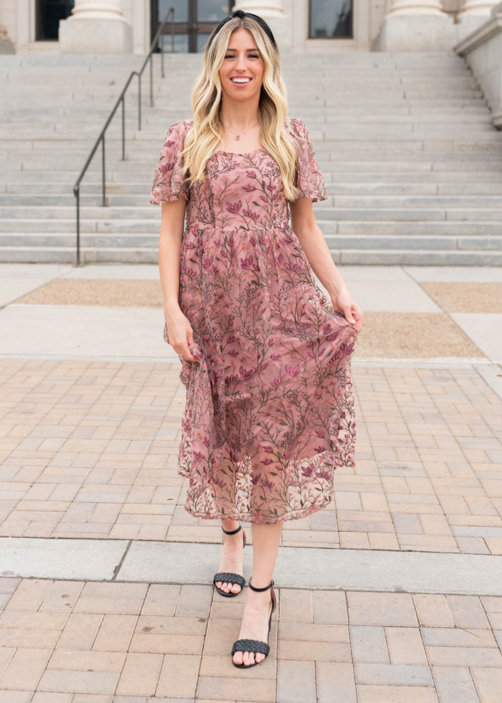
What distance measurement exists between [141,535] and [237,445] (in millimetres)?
903

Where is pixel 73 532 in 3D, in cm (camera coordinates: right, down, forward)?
(-72, 73, 359)

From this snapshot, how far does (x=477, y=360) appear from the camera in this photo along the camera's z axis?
6.49m

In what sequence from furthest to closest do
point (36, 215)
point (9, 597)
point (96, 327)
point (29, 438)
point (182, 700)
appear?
point (36, 215)
point (96, 327)
point (29, 438)
point (9, 597)
point (182, 700)

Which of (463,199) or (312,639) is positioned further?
(463,199)

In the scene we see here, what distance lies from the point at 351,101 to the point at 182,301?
46.1 ft

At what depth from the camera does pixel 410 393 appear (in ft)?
18.6

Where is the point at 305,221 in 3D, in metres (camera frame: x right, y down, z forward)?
(0.18, -0.43, 2.96)

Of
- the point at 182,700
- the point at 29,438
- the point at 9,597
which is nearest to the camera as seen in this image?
the point at 182,700

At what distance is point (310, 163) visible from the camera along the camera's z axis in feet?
9.56

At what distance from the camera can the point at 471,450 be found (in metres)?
4.61

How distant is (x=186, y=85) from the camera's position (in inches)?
663

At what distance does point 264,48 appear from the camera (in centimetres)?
276

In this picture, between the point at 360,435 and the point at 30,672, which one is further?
the point at 360,435

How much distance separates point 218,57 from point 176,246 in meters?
0.60

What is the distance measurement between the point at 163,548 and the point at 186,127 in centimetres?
161

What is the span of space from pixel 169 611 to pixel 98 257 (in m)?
8.83

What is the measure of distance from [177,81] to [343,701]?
15.9 metres

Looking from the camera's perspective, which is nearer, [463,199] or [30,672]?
[30,672]

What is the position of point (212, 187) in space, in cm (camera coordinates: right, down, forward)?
(-12, -51, 276)

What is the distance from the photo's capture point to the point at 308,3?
22500 millimetres

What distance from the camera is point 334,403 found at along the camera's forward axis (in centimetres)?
291

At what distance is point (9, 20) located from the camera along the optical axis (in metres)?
23.0
